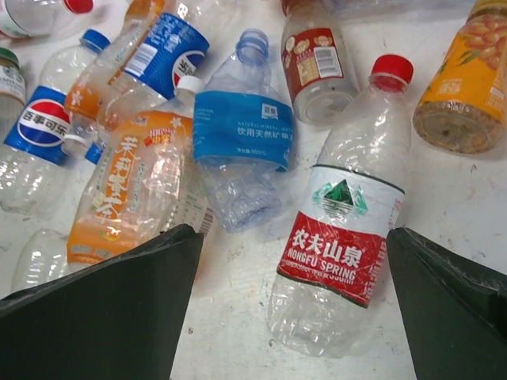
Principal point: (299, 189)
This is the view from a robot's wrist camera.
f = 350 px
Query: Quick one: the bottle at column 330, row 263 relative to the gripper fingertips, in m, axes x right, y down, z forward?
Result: (0.023, 0.030, 0.074)
